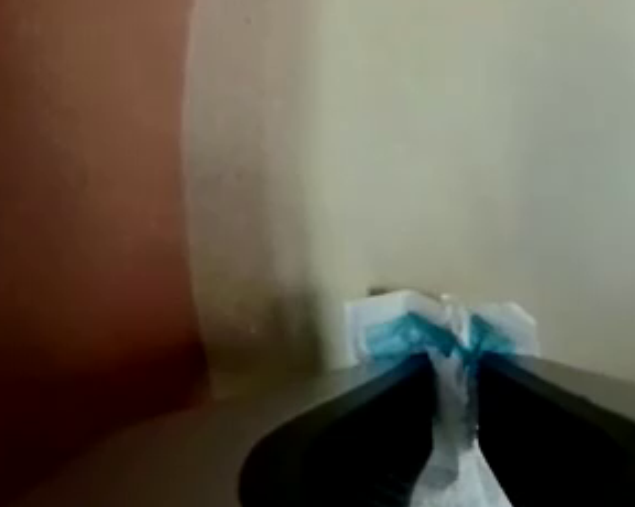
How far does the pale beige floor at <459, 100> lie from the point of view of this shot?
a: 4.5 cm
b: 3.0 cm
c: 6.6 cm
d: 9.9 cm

d: 9.9 cm

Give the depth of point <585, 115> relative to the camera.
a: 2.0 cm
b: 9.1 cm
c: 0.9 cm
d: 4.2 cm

b: 9.1 cm

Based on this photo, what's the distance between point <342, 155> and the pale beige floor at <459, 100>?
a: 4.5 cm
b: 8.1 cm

a: 4.5 cm

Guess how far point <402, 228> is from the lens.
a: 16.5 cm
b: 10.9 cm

b: 10.9 cm

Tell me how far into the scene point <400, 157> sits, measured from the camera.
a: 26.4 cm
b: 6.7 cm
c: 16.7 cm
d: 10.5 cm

d: 10.5 cm

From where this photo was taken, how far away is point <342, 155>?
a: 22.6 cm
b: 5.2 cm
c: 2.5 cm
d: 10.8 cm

d: 10.8 cm

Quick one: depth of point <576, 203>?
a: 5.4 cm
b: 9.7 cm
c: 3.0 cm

b: 9.7 cm

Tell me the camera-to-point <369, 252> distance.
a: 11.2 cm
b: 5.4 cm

a: 11.2 cm

